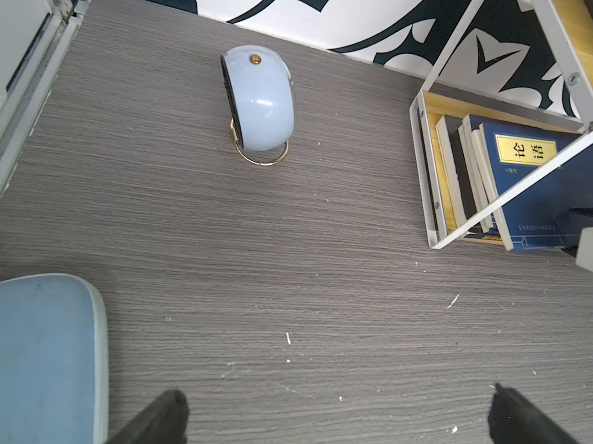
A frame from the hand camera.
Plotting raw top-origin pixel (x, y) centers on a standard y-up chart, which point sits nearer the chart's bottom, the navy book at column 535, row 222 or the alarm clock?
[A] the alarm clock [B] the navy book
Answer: [A] the alarm clock
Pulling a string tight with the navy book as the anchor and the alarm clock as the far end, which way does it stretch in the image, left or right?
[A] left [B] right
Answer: [A] left
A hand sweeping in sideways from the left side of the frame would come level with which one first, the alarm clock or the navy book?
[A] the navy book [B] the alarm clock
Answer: [B] the alarm clock
